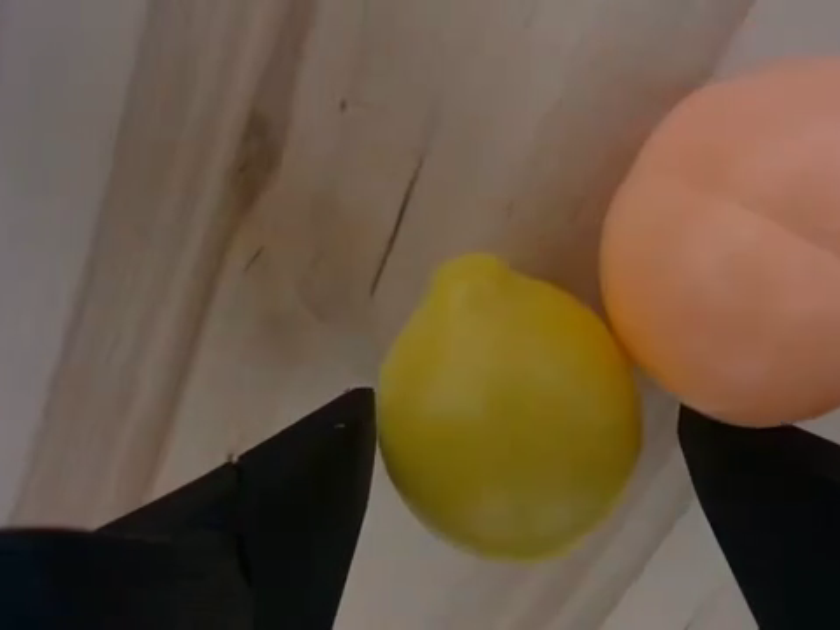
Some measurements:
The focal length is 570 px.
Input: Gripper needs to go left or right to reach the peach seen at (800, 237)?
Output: Right, I think.
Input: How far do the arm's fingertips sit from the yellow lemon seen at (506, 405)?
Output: Around 0.023 meters to the yellow lemon seen at (506, 405).
